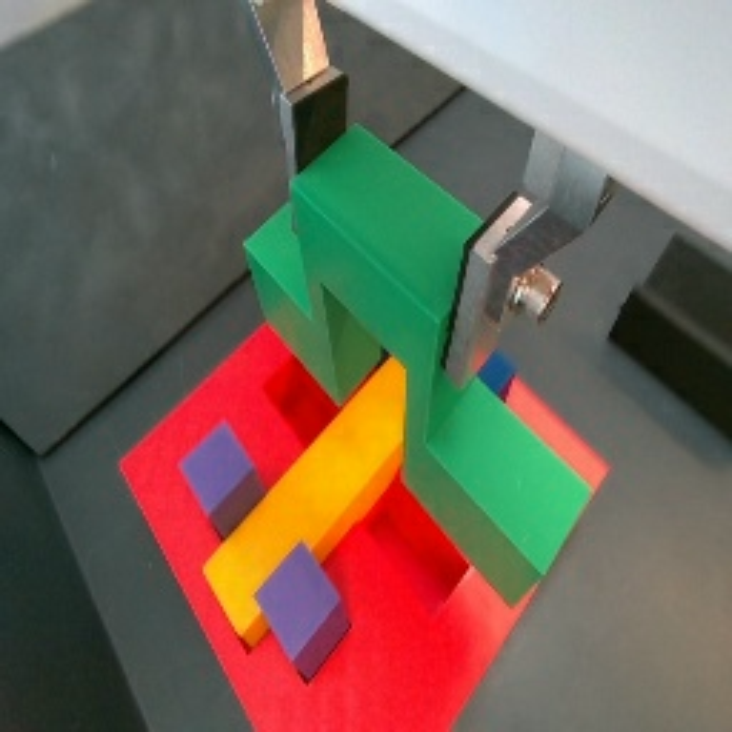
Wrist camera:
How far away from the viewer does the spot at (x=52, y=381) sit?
The range from the camera to the spot at (x=52, y=381) is 14.3 in.

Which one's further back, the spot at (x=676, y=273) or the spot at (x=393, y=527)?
Looking at the spot at (x=676, y=273) and the spot at (x=393, y=527), the one further back is the spot at (x=676, y=273).

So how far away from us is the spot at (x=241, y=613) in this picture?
The z-distance from the camera to the spot at (x=241, y=613) is 9.1 in.

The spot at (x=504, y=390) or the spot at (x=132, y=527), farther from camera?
Between the spot at (x=504, y=390) and the spot at (x=132, y=527), the object deeper in the scene is the spot at (x=132, y=527).

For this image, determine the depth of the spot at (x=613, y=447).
The spot at (x=613, y=447) is at a depth of 13.6 in.

